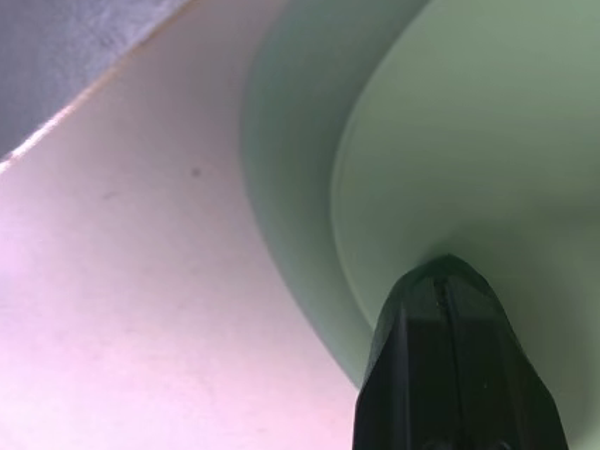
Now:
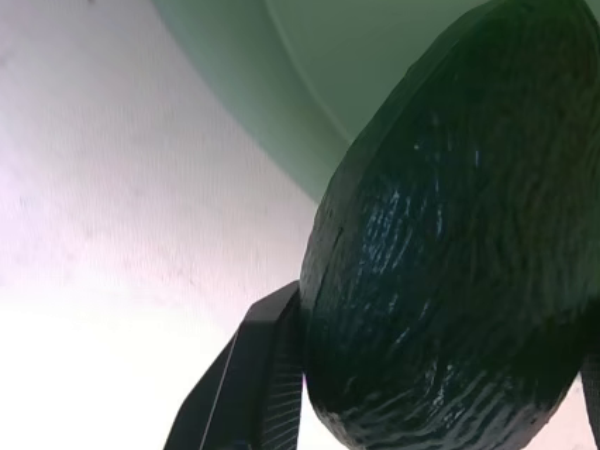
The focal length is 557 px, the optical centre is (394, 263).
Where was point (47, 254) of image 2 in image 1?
[85, 337]
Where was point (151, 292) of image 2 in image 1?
[166, 383]
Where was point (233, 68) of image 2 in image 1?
[286, 244]
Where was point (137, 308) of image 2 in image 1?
[149, 392]
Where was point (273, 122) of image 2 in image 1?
[306, 285]
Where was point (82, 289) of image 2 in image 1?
[106, 369]
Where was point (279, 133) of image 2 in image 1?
[308, 293]
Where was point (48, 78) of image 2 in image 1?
[139, 215]
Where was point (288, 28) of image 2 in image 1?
[334, 229]
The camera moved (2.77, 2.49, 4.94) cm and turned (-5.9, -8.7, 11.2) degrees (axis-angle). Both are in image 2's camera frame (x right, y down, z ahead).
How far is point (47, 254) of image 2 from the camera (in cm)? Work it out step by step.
Match in image 1: (85, 337)
Lens distortion: small
With the camera's turn undone = (85, 337) rotated by (5.9, 8.7, -11.2) degrees = (203, 323)
Parallax in x = 203 − 47 = 156 px
Pixels from centre = 203 − 394 = -191 px
Depth = (focal length × move right − pixels from centre × move ahead) / parallax = (557 × 2.77 − (-191) × 4.94) / 156 = (1542.89 − (-943.54)) / 156 = 2486.43 / 156 = 15.9 cm
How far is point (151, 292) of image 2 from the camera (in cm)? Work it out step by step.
Match in image 1: (166, 383)
Lens distortion: small
With the camera's turn undone = (166, 383) rotated by (5.9, 8.7, -11.2) degrees = (283, 351)
Parallax in x = 283 − 151 = 132 px
Pixels from centre = 283 − 394 = -111 px
Depth = (focal length × move right − pixels from centre × move ahead) / parallax = (557 × 2.77 − (-111) × 4.94) / 132 = (1542.89 − (-548.34)) / 132 = 2091.23 / 132 = 15.8 cm
